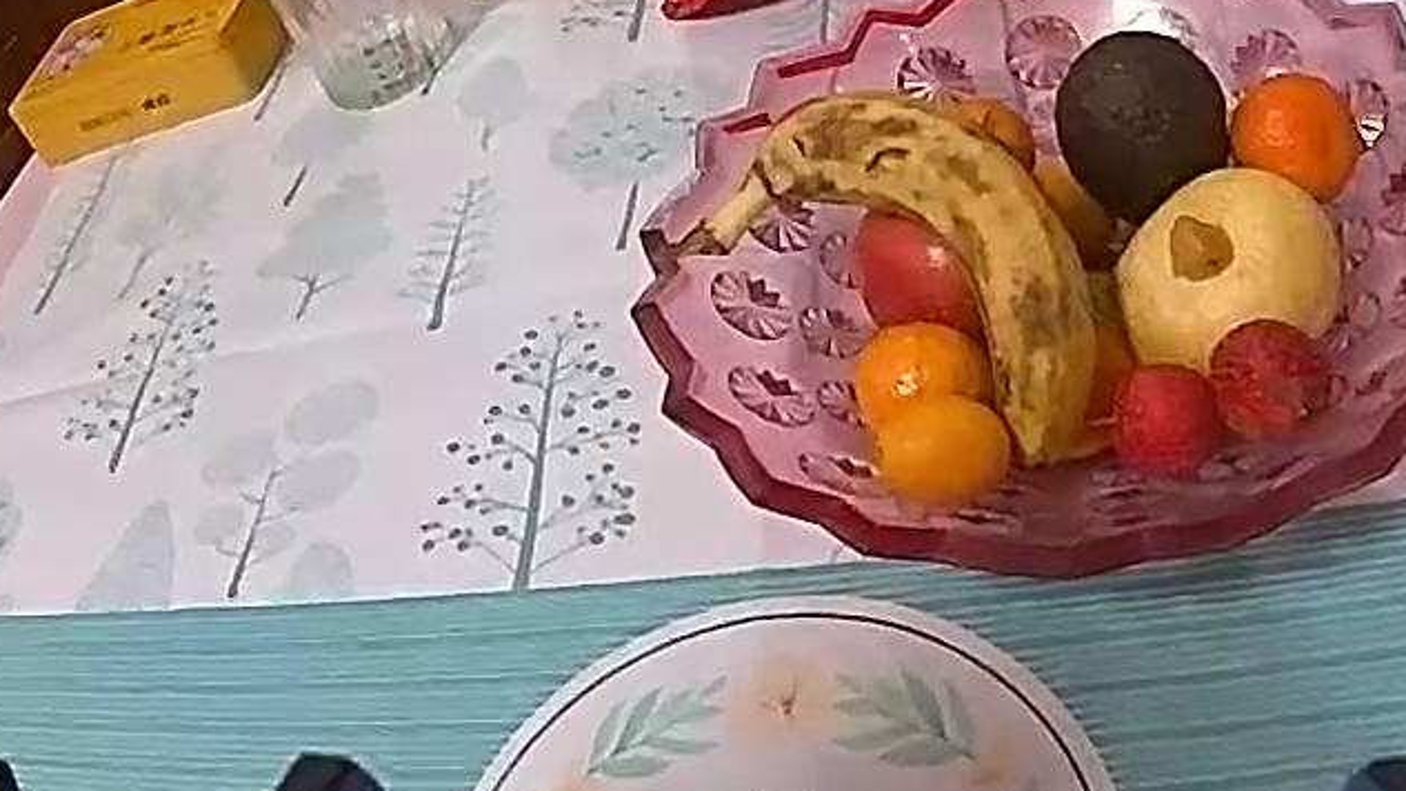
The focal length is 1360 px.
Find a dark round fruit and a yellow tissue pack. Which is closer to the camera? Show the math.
Dark round fruit: at (1145, 107), depth ≈ 41.5 cm
Yellow tissue pack: at (183, 47), depth ≈ 70.4 cm
Depths: 41.5 < 70.4
Answer: dark round fruit
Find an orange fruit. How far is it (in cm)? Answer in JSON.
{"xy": [1293, 127], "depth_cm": 41.4}
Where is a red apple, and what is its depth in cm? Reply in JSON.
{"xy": [911, 278], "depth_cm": 42.5}
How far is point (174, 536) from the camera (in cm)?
50.6
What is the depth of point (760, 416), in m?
0.40
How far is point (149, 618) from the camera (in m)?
0.48
